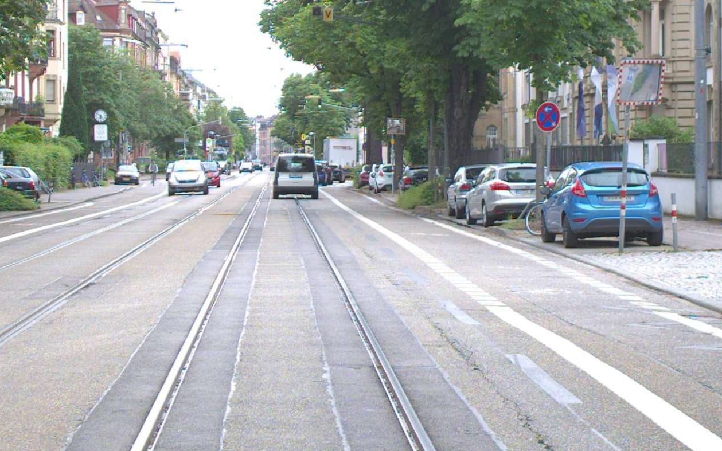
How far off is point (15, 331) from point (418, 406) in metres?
6.20

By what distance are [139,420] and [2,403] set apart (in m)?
1.18

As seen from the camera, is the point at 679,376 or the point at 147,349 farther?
the point at 147,349

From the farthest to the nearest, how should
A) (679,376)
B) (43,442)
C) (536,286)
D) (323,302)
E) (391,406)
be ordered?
1. (536,286)
2. (323,302)
3. (679,376)
4. (391,406)
5. (43,442)

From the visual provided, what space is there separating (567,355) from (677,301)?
24.8 ft

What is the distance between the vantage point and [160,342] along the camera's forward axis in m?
15.8

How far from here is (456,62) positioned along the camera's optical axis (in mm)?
60083

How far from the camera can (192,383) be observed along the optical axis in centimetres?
1333

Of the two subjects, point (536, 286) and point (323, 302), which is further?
point (536, 286)

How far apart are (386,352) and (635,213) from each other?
16.4 meters

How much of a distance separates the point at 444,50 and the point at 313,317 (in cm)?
4371

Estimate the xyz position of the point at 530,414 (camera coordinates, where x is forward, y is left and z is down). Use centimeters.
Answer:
(1170, -100, 111)

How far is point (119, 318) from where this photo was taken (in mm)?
18091

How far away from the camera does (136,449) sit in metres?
10.2

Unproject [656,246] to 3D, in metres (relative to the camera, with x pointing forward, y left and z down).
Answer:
(32.74, -4.90, 0.35)

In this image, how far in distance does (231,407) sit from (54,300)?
8901mm

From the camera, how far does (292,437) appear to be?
1074 cm

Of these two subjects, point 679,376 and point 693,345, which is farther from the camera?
point 693,345

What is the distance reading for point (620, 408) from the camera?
11.9 meters

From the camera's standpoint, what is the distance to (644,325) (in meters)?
18.6

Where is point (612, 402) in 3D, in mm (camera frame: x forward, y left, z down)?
(12181, -1553, 1087)

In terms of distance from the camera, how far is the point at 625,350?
15.8m

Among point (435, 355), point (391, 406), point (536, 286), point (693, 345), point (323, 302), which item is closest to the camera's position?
point (391, 406)
